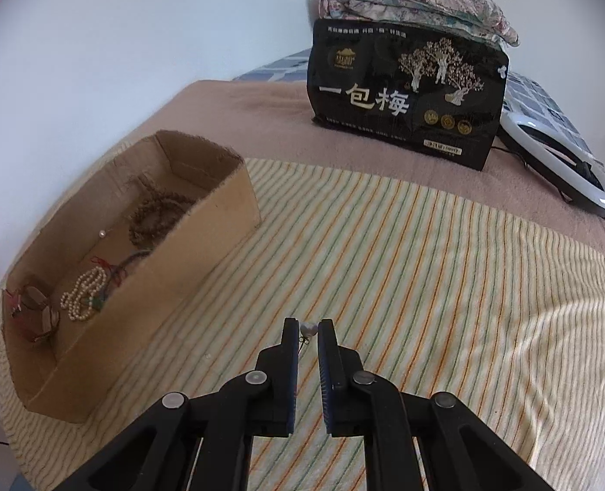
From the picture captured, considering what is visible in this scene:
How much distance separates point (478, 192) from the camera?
0.239 m

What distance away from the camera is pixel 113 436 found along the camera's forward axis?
0.121 metres

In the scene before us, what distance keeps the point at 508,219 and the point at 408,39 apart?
0.720 ft

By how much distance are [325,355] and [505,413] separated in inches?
5.60

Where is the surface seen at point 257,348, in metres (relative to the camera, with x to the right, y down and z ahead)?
(-0.029, 0.066, 0.162)

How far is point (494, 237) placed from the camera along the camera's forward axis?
0.195 metres

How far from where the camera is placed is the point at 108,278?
0.673ft

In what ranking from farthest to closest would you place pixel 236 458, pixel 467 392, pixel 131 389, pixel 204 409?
pixel 131 389 > pixel 467 392 > pixel 204 409 > pixel 236 458

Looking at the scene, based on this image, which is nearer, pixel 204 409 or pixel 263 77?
pixel 204 409

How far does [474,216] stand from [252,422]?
0.796 feet

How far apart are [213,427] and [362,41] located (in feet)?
1.162

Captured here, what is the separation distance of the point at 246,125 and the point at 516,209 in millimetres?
371

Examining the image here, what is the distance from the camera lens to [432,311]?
16.4 cm

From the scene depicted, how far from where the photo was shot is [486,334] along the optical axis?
0.146 meters

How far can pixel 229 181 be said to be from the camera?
0.172 meters

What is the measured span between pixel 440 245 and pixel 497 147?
23.7 centimetres

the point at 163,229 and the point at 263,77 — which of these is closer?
the point at 163,229

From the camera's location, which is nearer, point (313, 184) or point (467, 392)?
point (467, 392)

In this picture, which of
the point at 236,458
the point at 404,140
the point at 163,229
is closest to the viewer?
the point at 236,458

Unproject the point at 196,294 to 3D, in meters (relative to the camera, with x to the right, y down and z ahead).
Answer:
(-0.081, 0.037, 0.191)

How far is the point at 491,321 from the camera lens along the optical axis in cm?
15.0

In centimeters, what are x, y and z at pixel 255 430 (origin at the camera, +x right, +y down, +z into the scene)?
(-1.3, 5.3, 6.2)

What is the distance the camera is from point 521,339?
13.6cm
